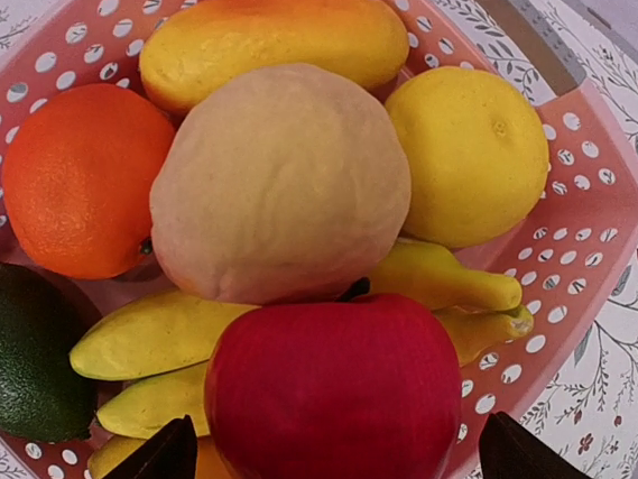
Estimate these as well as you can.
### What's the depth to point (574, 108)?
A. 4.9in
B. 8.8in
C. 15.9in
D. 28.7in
A

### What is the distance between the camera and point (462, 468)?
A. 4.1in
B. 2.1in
A

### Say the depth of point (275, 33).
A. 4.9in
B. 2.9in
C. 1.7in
A

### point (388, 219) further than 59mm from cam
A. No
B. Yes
B

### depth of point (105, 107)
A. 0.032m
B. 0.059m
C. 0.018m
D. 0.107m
D

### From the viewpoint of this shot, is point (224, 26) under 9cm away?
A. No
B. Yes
A

